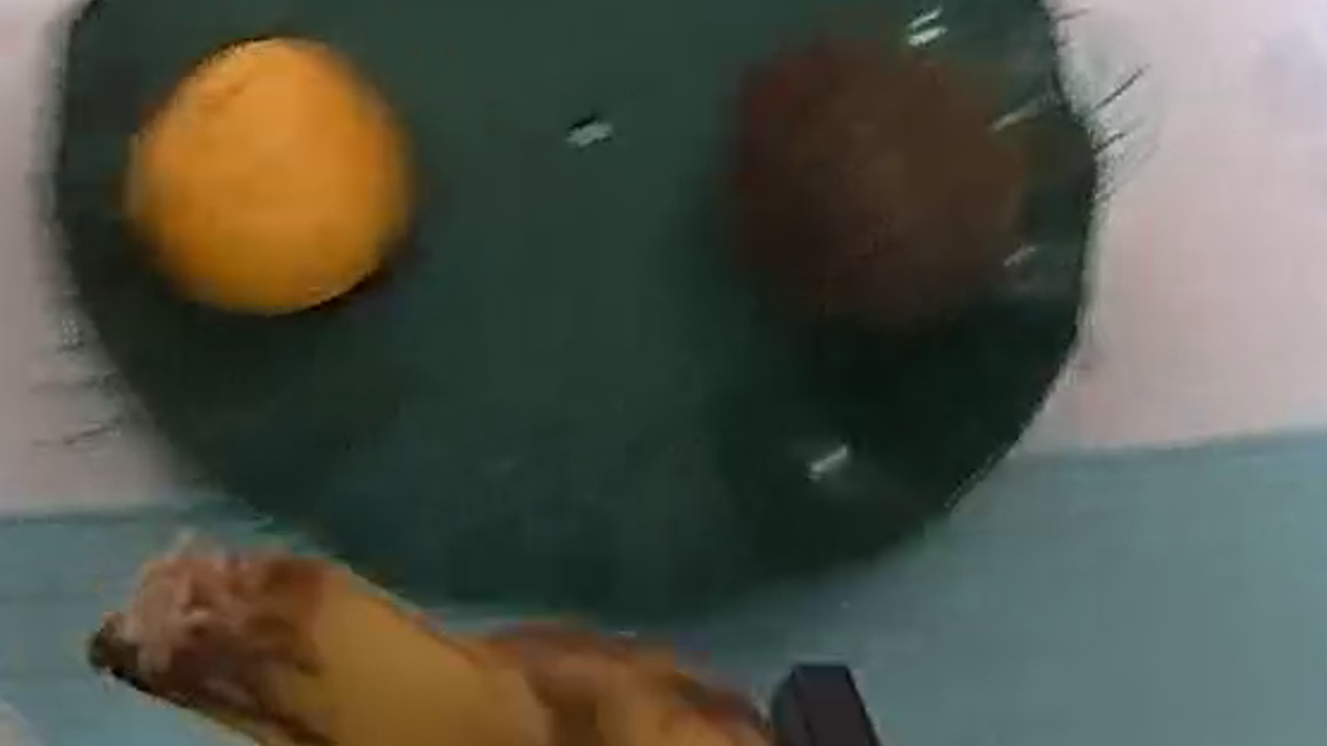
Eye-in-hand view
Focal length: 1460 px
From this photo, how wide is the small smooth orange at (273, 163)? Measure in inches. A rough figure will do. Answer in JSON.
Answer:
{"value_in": 2}
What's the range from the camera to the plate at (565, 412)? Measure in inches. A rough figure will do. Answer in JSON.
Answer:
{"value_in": 12}
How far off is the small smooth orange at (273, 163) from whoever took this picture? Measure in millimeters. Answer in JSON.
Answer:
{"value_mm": 280}
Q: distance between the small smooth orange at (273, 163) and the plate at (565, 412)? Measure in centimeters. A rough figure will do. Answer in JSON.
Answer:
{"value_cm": 8}
